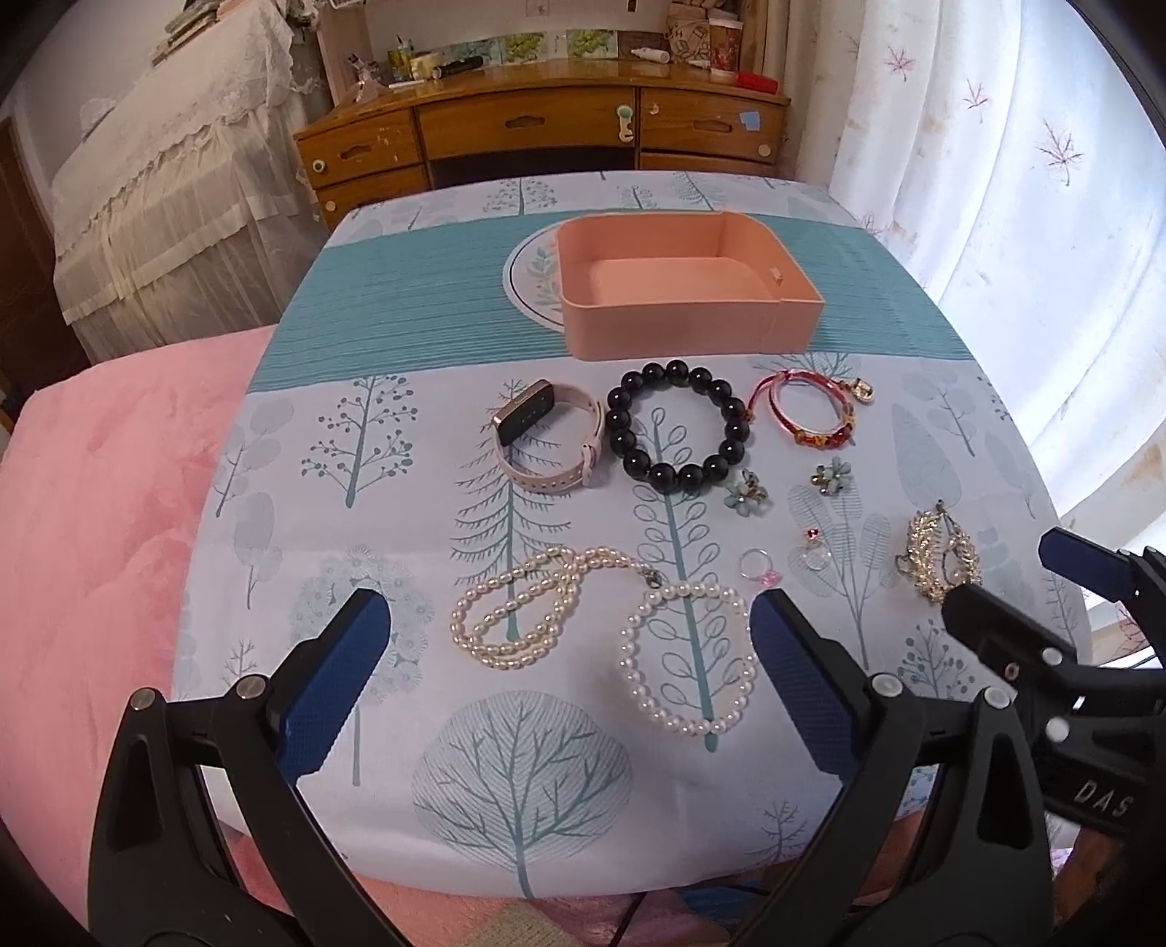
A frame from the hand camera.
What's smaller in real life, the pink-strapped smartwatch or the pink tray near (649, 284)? The pink-strapped smartwatch
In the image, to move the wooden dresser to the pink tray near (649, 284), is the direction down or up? Down
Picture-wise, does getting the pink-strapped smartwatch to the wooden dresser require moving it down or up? Up
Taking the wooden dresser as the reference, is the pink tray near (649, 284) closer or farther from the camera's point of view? Closer
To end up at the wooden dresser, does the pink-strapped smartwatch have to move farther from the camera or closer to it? Farther
